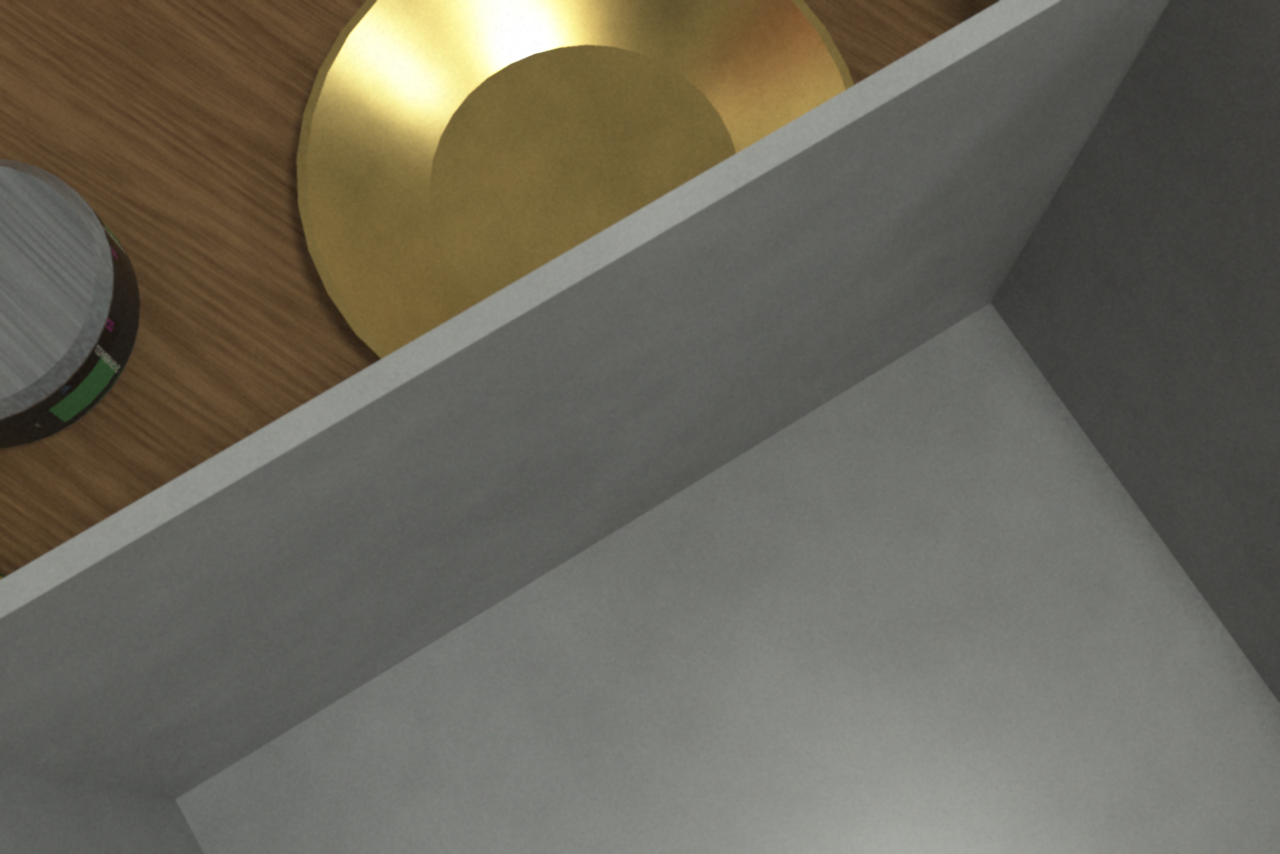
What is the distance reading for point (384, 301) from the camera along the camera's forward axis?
1.622 ft

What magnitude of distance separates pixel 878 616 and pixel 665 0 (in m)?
0.210

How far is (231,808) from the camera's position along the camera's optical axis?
1.539 feet

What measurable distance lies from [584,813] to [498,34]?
0.249m

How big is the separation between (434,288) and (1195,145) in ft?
0.789

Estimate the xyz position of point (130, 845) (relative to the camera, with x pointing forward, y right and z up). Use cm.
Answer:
(40.2, -12.7, -10.4)

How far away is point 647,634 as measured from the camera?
1.581 ft

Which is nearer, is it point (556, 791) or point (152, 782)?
point (152, 782)

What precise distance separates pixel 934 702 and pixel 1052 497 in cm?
7.3

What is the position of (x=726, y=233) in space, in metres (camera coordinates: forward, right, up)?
(0.303, 0.016, 0.036)

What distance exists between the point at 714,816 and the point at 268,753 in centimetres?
13.1

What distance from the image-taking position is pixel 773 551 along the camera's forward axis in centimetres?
48.8

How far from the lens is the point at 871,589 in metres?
0.485

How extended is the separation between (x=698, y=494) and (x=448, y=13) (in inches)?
6.94

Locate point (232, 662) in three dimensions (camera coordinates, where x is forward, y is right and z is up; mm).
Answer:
(372, -94, -54)

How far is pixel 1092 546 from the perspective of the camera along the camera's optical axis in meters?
0.488

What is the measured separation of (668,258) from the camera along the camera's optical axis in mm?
297

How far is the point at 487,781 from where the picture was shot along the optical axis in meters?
0.471

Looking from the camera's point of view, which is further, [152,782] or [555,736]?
[555,736]

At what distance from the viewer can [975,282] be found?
469 millimetres
